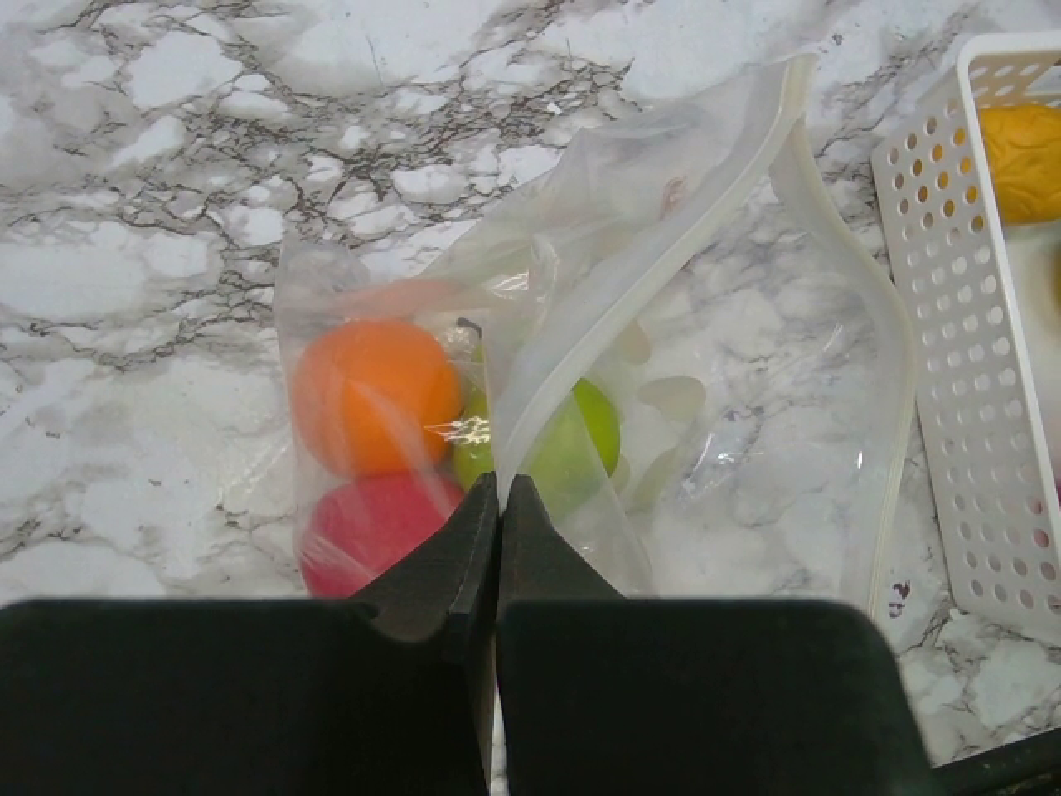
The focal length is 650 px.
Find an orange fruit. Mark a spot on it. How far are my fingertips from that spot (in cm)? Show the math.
Where the fingertips would meet: at (506, 488), depth ≈ 14.9 cm
Orange fruit: at (373, 385), depth ≈ 26.1 cm
Ahead = object depth - fingertip depth = 26.1 - 14.9 = 11.2 cm
Right of the fingertips ≈ -5.8 cm
Down from the fingertips ≈ -2.7 cm
Total distance = sqrt(ahead^2 + right^2 + down^2) = sqrt(11.2^2 + (-5.8)^2 + (-2.7)^2) = 12.9 cm
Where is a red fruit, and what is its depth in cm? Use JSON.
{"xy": [370, 521], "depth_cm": 25.8}
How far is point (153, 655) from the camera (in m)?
0.031
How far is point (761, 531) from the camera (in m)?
0.349
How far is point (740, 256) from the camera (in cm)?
36.7
